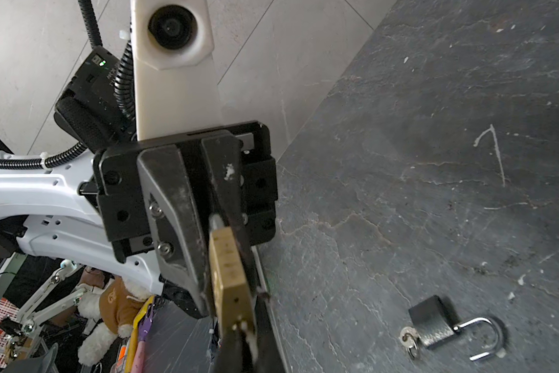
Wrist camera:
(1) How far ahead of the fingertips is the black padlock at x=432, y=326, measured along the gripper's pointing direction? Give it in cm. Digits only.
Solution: 12.1
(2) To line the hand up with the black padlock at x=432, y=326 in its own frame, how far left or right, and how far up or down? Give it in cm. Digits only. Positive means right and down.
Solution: (15.5, 15.1)
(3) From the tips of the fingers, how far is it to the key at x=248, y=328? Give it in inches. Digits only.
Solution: 0.3
